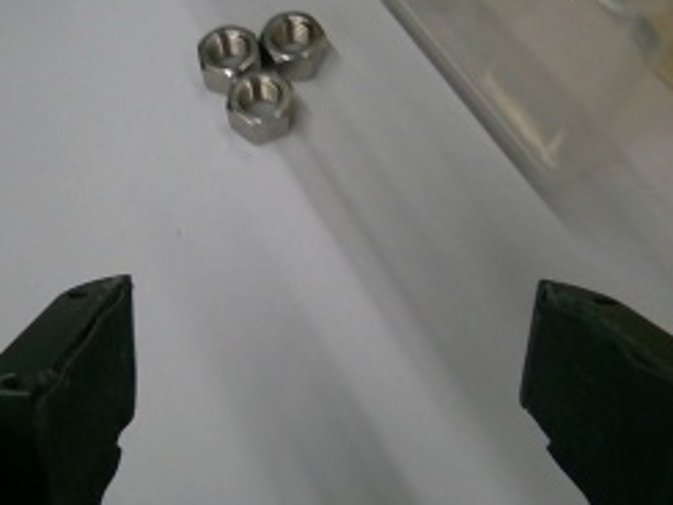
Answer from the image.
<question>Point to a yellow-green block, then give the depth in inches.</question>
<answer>I don't see a yellow-green block.</answer>
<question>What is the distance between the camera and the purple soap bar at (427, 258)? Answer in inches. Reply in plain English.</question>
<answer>There isn't a purple soap bar in this view.</answer>
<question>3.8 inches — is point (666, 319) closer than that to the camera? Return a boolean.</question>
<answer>False</answer>
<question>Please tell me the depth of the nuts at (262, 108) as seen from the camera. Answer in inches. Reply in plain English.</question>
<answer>Its depth is about 8 inches.</answer>
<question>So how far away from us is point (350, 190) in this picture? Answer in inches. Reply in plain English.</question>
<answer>8 inches from the camera.</answer>
